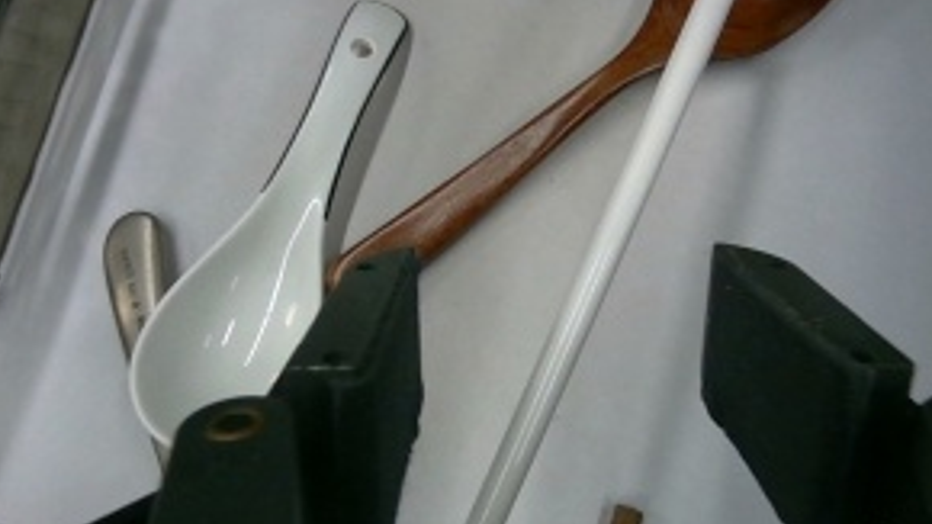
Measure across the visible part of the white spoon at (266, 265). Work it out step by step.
Real size ~ 12.4 cm
Opposite edges: (155, 436), (406, 51)
Size in the image = sqrt((406 - 155)**2 + (436 - 51)**2) = 460 px
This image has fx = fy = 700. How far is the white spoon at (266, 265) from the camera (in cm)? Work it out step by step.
Distance = focal length * real size / size in the image = 700 * 12.4 / 460 = 18.9 cm
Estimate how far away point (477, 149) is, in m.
0.201
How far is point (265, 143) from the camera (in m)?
0.205
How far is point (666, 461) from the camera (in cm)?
18.0
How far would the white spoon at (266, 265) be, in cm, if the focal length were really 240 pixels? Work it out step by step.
Distance = focal length * real size / size in the image = 240 * 12.4 / 460 = 6.5 cm
